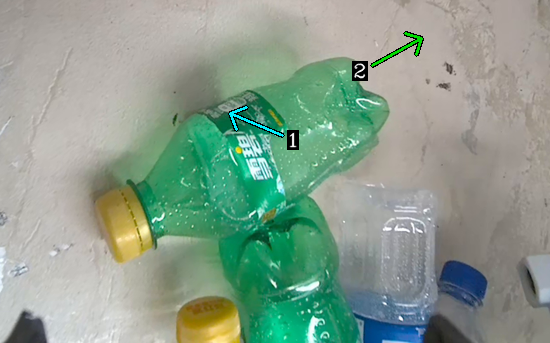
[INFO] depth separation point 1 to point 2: 182 mm
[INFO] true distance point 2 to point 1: 250 mm
